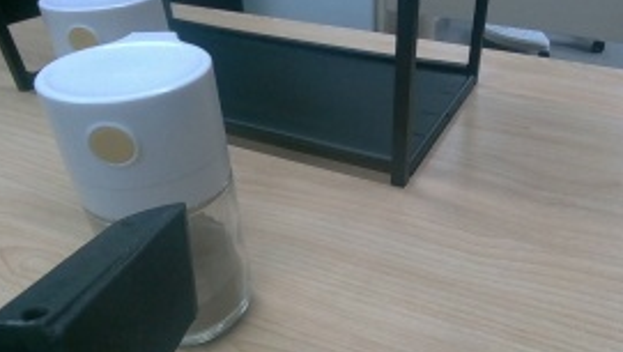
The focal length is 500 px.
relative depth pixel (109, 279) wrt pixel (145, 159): -14.0 cm
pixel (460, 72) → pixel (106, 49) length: 41.3 cm
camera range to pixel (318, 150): 44.0 cm
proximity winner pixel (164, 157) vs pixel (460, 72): pixel (164, 157)
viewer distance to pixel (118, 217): 22.4 cm
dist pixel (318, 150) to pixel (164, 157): 24.0 cm
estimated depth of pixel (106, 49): 23.7 cm
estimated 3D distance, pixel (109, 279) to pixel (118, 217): 16.4 cm
